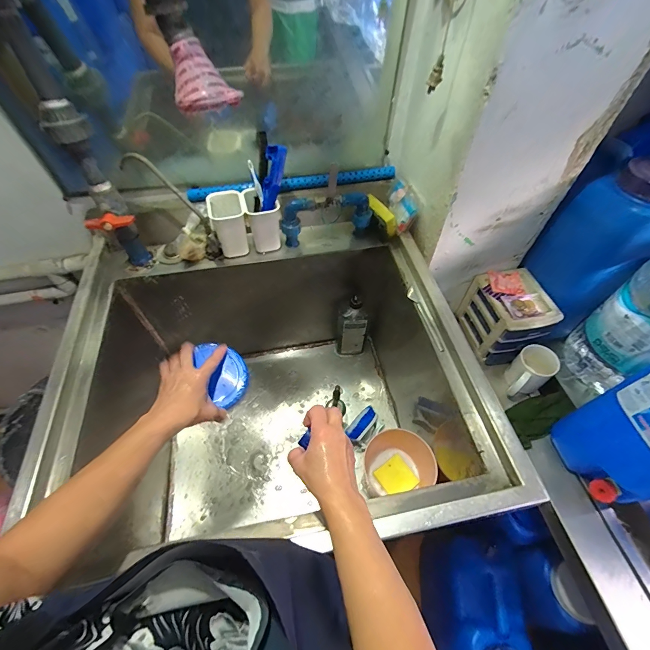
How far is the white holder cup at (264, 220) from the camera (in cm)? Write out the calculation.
Edges: (252, 188), (264, 254)
Real size: about 14.9 cm
Size in the image = sqrt((264 - 252)^2 + (254 - 188)^2) = 67 px
Focal length: about 330 px
Depth = focal length * real size / size in the image = 330 * 14.9 / 67 = 73.4 cm
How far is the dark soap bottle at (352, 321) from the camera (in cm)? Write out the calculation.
Edges: (354, 294), (352, 355)
Real size: about 17.4 cm
Size in the image = sqrt((354 - 352)^2 + (355 - 294)^2) = 61 px
Depth = focal length * real size / size in the image = 330 * 17.4 / 61 = 94.1 cm
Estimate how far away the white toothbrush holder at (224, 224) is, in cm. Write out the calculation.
Edges: (223, 191), (234, 258)
Real size: about 14.9 cm
Size in the image = sqrt((234 - 223)^2 + (258 - 191)^2) = 68 px
Depth = focal length * real size / size in the image = 330 * 14.9 / 68 = 72.3 cm
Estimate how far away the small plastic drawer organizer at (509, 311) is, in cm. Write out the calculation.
Edges: (468, 341), (541, 287)
Real size: about 22.7 cm
Size in the image = sqrt((541 - 468)^2 + (341 - 287)^2) = 91 px
Depth = focal length * real size / size in the image = 330 * 22.7 / 91 = 82.3 cm
